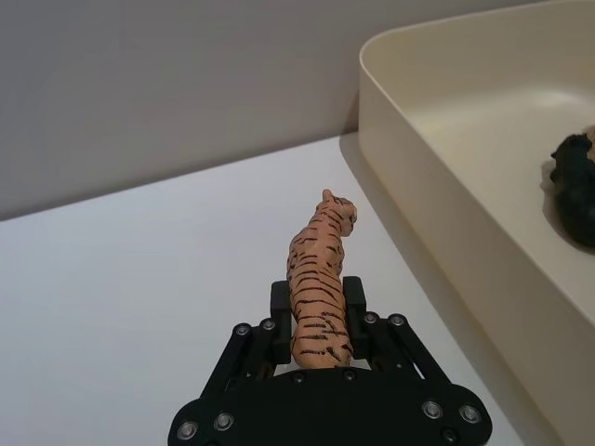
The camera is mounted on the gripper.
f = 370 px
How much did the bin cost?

Can't tell from the photo.

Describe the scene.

A black gripper holds an orange toy tiger with dark stripes above a white surface. To the right is a cream-colored bin with a dark object inside. A plain grayish wall is in the background.

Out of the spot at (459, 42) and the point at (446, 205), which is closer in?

the point at (446, 205)

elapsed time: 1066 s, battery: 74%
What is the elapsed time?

The elapsed time is 1066 s.

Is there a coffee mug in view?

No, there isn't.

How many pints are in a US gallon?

There are 8 pints in a US gallon.

